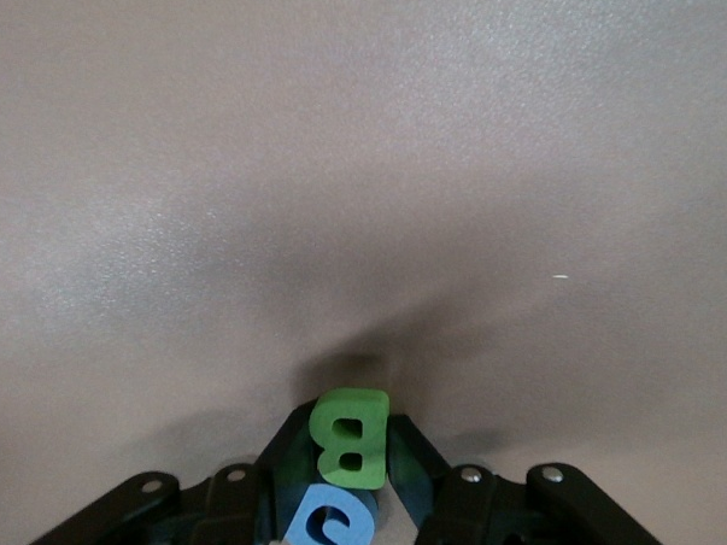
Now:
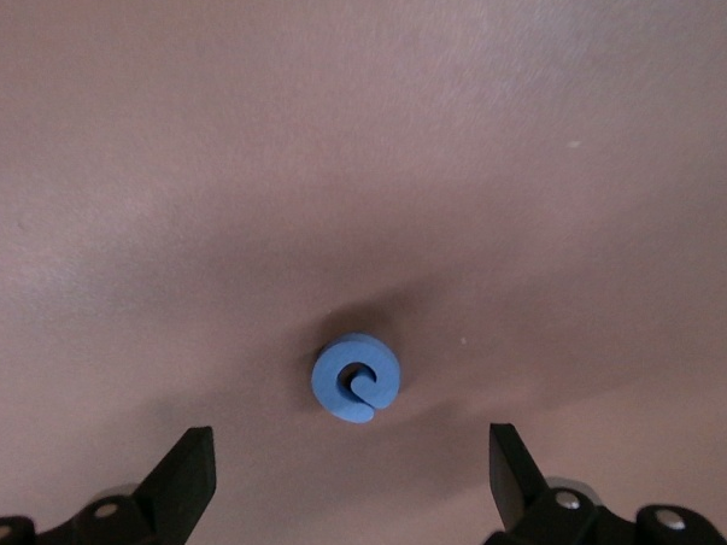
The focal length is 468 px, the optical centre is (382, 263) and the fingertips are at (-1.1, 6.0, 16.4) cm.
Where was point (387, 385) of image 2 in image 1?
[361, 530]
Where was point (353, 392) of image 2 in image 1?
[325, 535]
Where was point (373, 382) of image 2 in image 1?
[346, 527]
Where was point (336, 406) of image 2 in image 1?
out of view
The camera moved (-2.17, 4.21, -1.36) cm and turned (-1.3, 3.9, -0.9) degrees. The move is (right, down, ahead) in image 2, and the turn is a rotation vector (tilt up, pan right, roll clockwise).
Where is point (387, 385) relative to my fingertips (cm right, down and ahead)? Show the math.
Match in image 1: (361, 530)
Lens distortion: small
With the camera's turn undone = (361, 530) rotated by (1.3, -3.9, 0.9) degrees = (325, 517)
Parallax in y = 517 - 385 = 132 px
Pixels from centre = 517 - 263 = 254 px
Depth = (focal length * move down - pixels from centre * move ahead) / parallax = (468 * 4.21 - 254 * (-1.36)) / 132 = (1970.28 - (-345.44)) / 132 = 2315.72 / 132 = 17.5 cm
Right of the camera = (x - centre x) * depth / focal length = (387 - 382) * 17.5 / 468 = 0.2 cm
Down from the camera = (y - centre y) * depth / focal length = (385 - 263) * 17.5 / 468 = 4.6 cm
From the fingertips = (right, down, depth) - fingertips = (0.2, 4.6, 17.5) - (-1.1, 6.0, 16.4) = (1.3, -1.4, 1.1) cm
Would closing now pinch that exact spot? maybe
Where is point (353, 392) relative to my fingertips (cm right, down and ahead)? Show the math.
Match in image 1: (325, 535)
Lens distortion: small
With the camera's turn undone = (325, 535) rotated by (1.3, -3.9, 0.9) degrees = (289, 523)
Parallax in y = 523 - 392 = 131 px
Pixels from centre = 523 - 263 = 260 px
Depth = (focal length * move down - pixels from centre * move ahead) / parallax = (468 * 4.21 - 260 * (-1.36)) / 131 = (1970.28 - (-353.6)) / 131 = 2323.88 / 131 = 17.7 cm
Right of the camera = (x - centre x) * depth / focal length = (353 - 382) * 17.7 / 468 = -1.1 cm
Down from the camera = (y - centre y) * depth / focal length = (392 - 263) * 17.7 / 468 = 4.9 cm
From the fingertips = (right, down, depth) - fingertips = (-1.1, 4.9, 17.7) - (-1.1, 6.0, 16.4) = (0.0, -1.1, 1.3) cm
Would closing now pinch that exact spot? maybe
